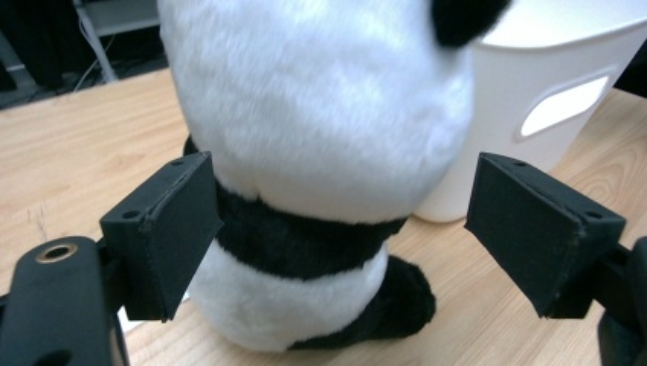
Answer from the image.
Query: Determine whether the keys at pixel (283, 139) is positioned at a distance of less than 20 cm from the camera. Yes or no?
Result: No keys in view, so I can't say.
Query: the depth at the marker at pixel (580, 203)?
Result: I can't see the marker here.
Query: Any idea how far point (48, 166) is from the panda at pixel (321, 115)?
Result: Close to 34.1 cm.
